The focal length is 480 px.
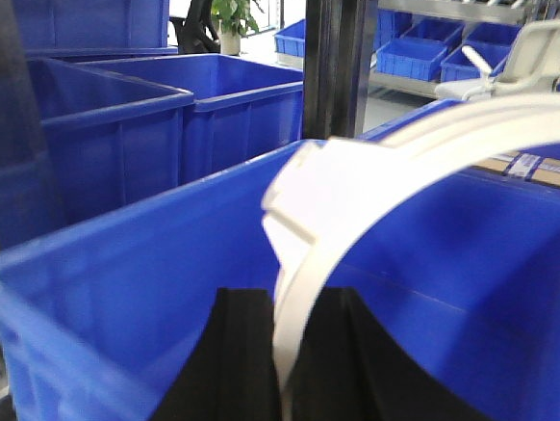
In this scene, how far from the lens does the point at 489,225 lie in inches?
20.25

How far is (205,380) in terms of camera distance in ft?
0.276

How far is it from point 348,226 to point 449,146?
31mm

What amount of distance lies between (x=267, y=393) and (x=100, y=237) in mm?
299

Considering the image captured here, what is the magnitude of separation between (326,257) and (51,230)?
356 millimetres

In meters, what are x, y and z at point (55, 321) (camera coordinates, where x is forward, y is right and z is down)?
(0.338, -0.156, 0.077)

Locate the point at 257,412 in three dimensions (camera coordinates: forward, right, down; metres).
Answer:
(0.077, -0.004, 0.032)

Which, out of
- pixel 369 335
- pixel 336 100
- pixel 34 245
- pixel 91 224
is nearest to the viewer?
pixel 369 335

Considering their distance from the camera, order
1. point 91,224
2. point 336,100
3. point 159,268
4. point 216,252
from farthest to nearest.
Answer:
point 336,100
point 216,252
point 159,268
point 91,224

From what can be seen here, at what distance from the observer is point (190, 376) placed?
85mm

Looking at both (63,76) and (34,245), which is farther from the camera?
(63,76)

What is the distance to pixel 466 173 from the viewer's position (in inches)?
20.57

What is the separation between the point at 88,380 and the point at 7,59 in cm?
23.1

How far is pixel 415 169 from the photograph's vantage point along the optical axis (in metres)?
0.102

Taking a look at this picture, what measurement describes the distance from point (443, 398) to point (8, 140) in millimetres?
357

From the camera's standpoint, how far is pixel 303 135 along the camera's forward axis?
91.4 cm

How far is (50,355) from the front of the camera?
0.784 feet

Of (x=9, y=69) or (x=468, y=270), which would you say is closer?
(x=9, y=69)

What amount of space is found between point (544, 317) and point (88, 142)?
540 mm

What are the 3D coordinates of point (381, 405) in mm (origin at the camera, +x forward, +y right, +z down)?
(73, 15, 29)

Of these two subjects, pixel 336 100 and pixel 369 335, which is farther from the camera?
pixel 336 100

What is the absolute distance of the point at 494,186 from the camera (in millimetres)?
501

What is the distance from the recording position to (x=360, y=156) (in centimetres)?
10.6
